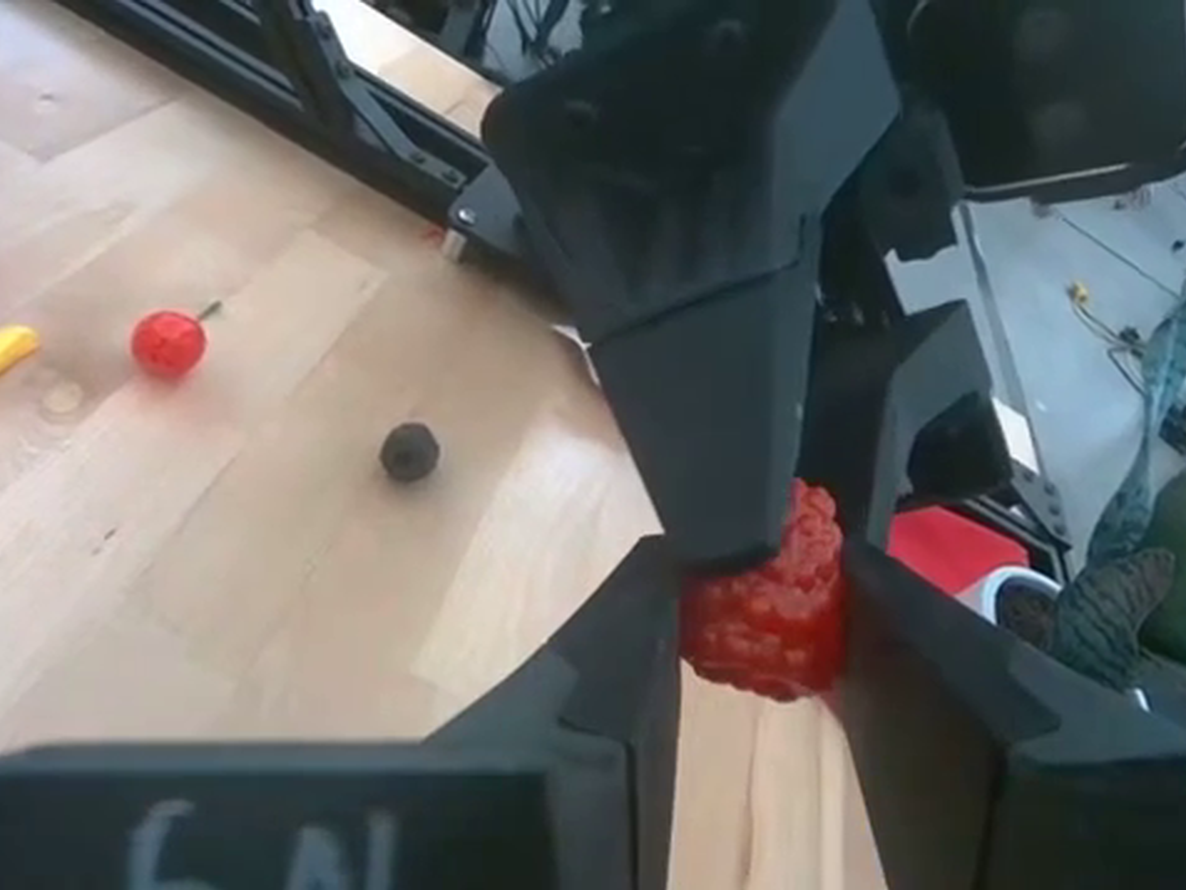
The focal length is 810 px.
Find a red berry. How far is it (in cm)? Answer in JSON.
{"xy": [167, 339], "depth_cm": 29.8}
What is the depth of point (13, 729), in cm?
22.0
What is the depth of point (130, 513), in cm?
27.1
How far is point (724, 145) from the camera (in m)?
0.115
